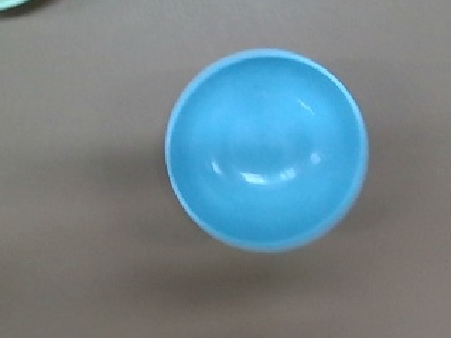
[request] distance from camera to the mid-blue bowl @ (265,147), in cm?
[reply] 40.2 cm.
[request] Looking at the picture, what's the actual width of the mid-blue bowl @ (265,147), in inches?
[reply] 5.4 in.
